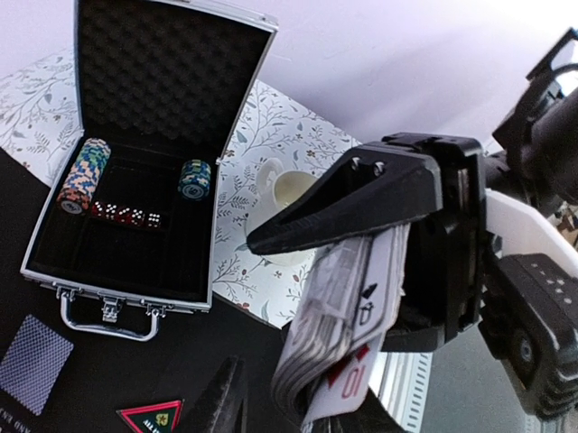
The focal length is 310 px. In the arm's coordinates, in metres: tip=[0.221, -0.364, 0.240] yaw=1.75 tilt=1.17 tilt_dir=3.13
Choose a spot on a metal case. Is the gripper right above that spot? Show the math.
Metal case: at (193, 18)
Going straight down, the gripper lands at: (287, 368)
Error right in the image ~ -0.094 m
Error up in the image ~ 0.277 m
Image right, in the arm's axes = (cos(yaw), sin(yaw)) = (cos(1.75), sin(1.75)) = (-0.178, 0.984)
Image up, in the arm's axes = (-sin(yaw), cos(yaw)) = (-0.984, -0.178)
Move = error right * image right + error up * image up = -0.094 * (-0.178, 0.984) + 0.277 * (-0.984, -0.178) = (-0.256, -0.142) m
New position = tip + move = (0.221, -0.364) + (-0.256, -0.142) = (-0.035, -0.506) m
Length of the move = sqrt((-0.256)**2 + (-0.142)**2) = 0.293 m
Lined up (within 0.02 m)? 0.293 >= 0.02, so no
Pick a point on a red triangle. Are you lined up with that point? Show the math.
Red triangle: at (125, 414)
Going straight down, the gripper lands at: (287, 368)
Error right in the image ~ -0.064 m
Error up in the image ~ -0.028 m
Image right, in the arm's axes = (cos(yaw), sin(yaw)) = (cos(1.75), sin(1.75)) = (-0.178, 0.984)
Image up, in the arm's axes = (-sin(yaw), cos(yaw)) = (-0.984, -0.178)
Move = error right * image right + error up * image up = -0.064 * (-0.178, 0.984) + (-0.028) * (-0.984, -0.178) = (0.039, -0.058) m
New position = tip + move = (0.221, -0.364) + (0.039, -0.058) = (0.260, -0.422) m
Length of the move = sqrt(0.039**2 + (-0.058)**2) = 0.070 m
Lined up (within 0.02 m)? 0.070 >= 0.02, so no
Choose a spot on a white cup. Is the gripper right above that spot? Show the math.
White cup: at (280, 187)
Going straight down, the gripper lands at: (287, 368)
Error right in the image ~ 0.060 m (measured in the arm's xy plane; from this camera angle, the point appears left of the landing spot)
Error up in the image ~ 0.242 m
Image right, in the arm's axes = (cos(yaw), sin(yaw)) = (cos(1.75), sin(1.75)) = (-0.178, 0.984)
Image up, in the arm's axes = (-sin(yaw), cos(yaw)) = (-0.984, -0.178)
Move = error right * image right + error up * image up = 0.060 * (-0.178, 0.984) + 0.242 * (-0.984, -0.178) = (-0.249, 0.016) m
New position = tip + move = (0.221, -0.364) + (-0.249, 0.016) = (-0.028, -0.348) m
Length of the move = sqrt((-0.249)**2 + 0.016**2) = 0.250 m
Lined up (within 0.02 m)? 0.250 >= 0.02, so no
